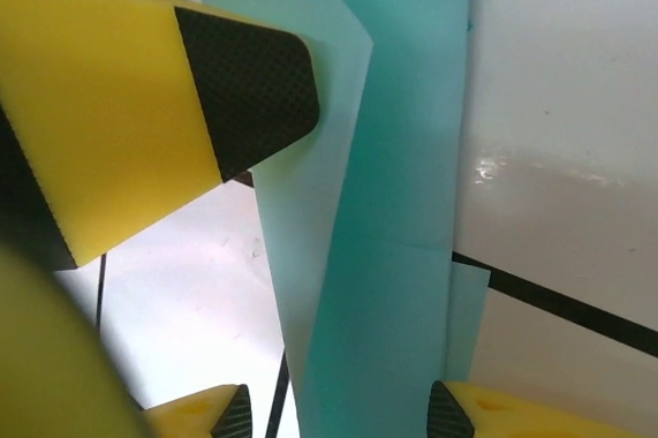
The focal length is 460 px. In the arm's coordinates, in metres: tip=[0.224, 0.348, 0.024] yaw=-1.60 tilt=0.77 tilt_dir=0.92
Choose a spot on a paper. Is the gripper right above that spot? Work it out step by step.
Paper: at (390, 246)
Where the gripper would land: (371, 389)
Error right in the image ≈ 0.006 m
Error up in the image ≈ 0.032 m
Image right, in the arm's axes = (cos(yaw), sin(yaw)) = (cos(-1.60), sin(-1.60)) = (-0.029, -1.000)
Image up, in the arm's axes = (-sin(yaw), cos(yaw)) = (1.000, -0.029)
Move = error right · image right + error up · image up = 0.006 · (-0.029, -1.000) + 0.032 · (1.000, -0.029) = (0.032, -0.007) m
Target = tip + move = (0.224, 0.348) + (0.032, -0.007) = (0.256, 0.341) m
Distance to move = √(0.032² + (-0.007)²) = 0.033 m
Lined up (within 0.02 m)? 0.033 ≥ 0.02, so no
